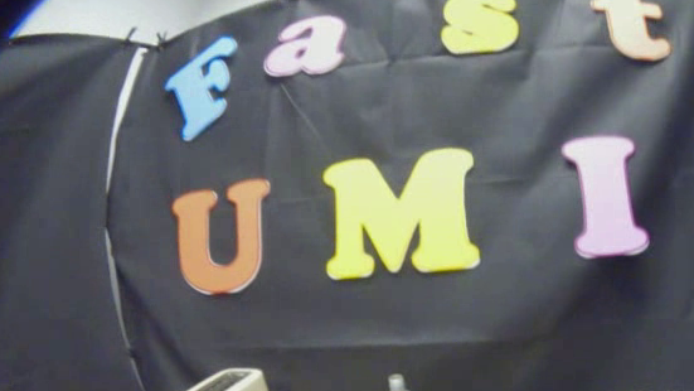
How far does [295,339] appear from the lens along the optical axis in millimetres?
900

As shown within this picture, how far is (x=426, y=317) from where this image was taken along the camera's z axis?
2.576ft

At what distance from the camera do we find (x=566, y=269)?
67.3 centimetres

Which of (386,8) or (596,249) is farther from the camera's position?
(386,8)

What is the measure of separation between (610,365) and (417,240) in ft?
1.63

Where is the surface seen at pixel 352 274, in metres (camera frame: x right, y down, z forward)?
(0.009, 0.190, 0.868)

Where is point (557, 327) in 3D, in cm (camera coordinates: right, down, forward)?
(40.0, 28.5, 66.3)

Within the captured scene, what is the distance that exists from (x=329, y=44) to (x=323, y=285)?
26.30 inches

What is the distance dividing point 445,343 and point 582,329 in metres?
0.28

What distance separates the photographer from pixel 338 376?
843 millimetres

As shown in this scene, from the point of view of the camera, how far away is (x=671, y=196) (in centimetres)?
62.8

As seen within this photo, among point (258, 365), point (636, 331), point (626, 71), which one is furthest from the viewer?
point (258, 365)

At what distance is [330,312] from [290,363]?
0.18 meters

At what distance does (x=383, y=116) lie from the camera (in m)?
0.92

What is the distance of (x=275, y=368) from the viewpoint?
2.959 ft

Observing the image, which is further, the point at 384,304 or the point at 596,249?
the point at 384,304

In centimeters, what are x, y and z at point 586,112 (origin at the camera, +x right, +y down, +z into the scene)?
(47.3, -22.5, 73.9)

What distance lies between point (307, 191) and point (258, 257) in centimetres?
20.7

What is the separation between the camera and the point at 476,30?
892 millimetres

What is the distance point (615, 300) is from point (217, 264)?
913mm

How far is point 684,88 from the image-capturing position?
0.63 m

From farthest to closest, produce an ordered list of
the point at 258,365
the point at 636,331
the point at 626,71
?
the point at 258,365 → the point at 626,71 → the point at 636,331

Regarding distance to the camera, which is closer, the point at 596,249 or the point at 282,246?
the point at 596,249
